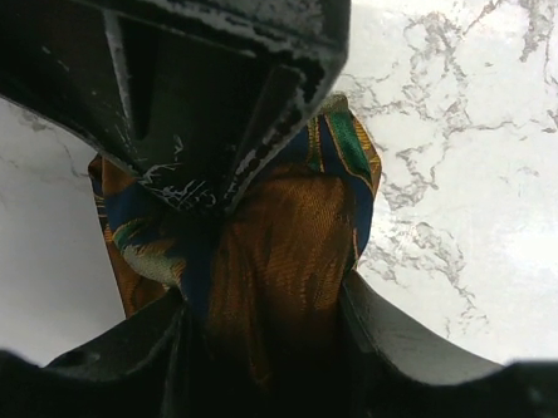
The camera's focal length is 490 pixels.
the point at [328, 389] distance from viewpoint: 11.0 cm
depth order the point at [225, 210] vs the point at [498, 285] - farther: The point at [498, 285]
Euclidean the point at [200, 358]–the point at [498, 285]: 12.0 cm
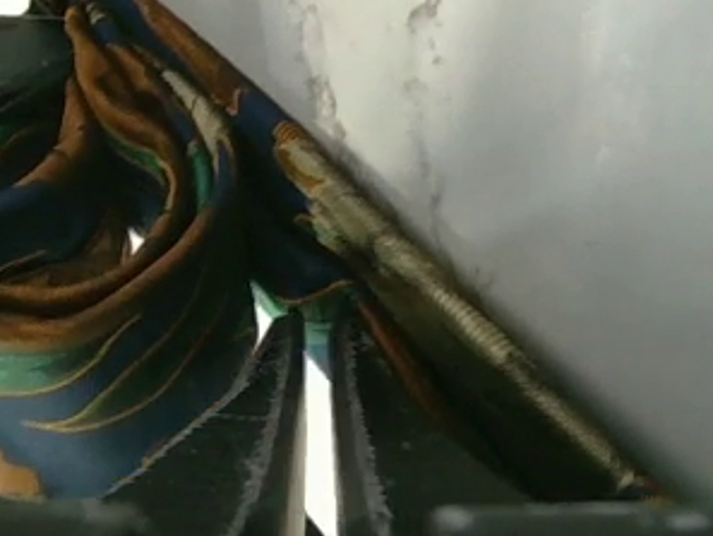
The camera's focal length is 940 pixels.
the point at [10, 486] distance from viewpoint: 14.1 cm
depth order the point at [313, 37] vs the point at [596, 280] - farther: The point at [313, 37]
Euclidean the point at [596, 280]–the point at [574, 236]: 0.5 cm
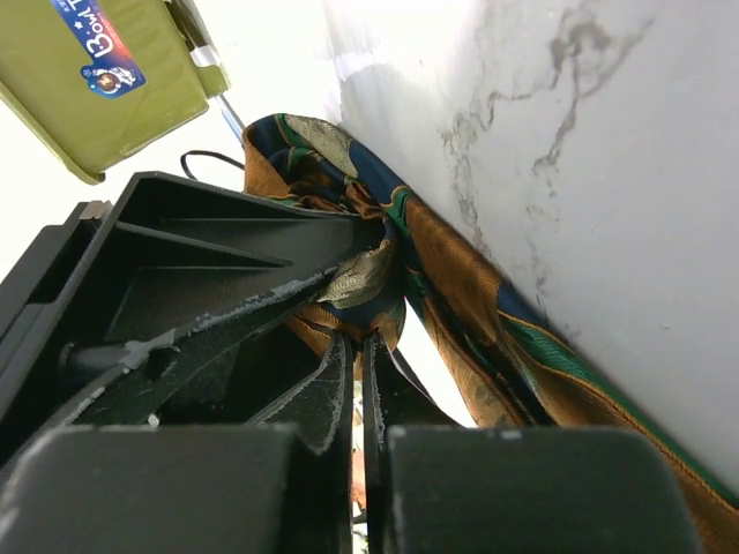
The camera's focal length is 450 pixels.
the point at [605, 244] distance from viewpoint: 6.2 cm
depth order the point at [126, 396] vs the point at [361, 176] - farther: The point at [361, 176]
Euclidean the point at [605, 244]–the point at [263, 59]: 19.7 cm
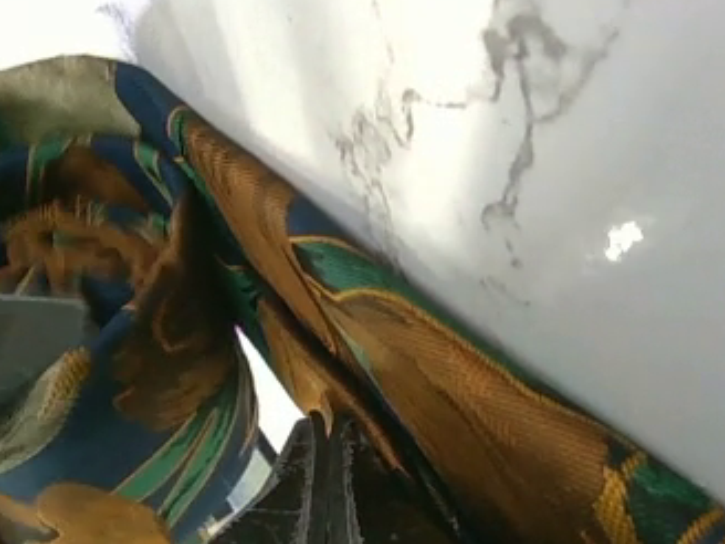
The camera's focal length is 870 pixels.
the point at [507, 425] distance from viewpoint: 8.3 cm
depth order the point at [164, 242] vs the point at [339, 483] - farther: The point at [164, 242]
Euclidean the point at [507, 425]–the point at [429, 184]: 2.4 cm
